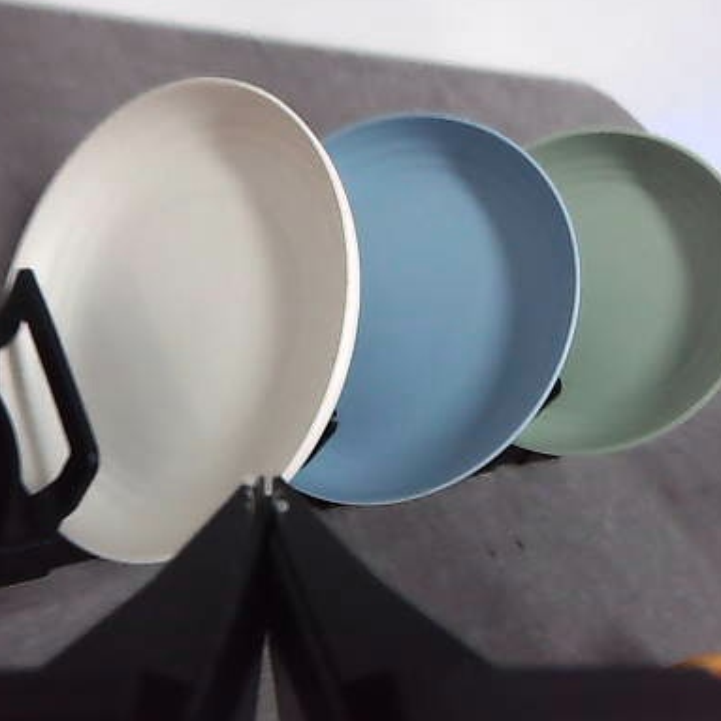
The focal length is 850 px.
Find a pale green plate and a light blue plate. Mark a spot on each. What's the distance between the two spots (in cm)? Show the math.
Pale green plate: at (667, 243), depth ≈ 50.7 cm
Light blue plate: at (469, 290), depth ≈ 42.2 cm
Offset in the image plane ≈ 14.0 cm
Depth offset = 50.7 - 42.2 = 8.5 cm
Total distance = sqrt(offset in the image plane^2 + depth offset^2) = sqrt(14.0^2 + 8.5^2) = 16.4 cm
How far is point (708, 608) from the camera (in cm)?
52.4
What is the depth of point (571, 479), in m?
0.556
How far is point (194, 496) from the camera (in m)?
0.342
